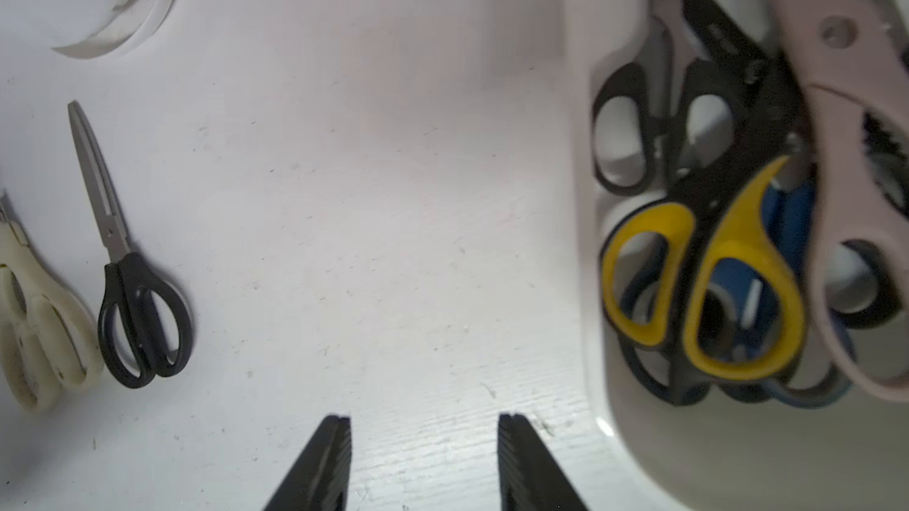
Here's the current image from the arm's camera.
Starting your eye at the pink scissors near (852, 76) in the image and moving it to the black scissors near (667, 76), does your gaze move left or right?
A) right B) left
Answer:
B) left
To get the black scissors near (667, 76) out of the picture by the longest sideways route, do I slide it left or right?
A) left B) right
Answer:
A) left
